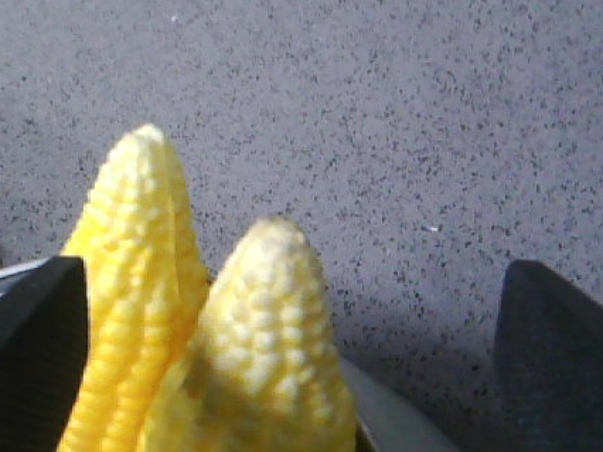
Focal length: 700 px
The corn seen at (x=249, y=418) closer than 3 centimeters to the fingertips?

yep

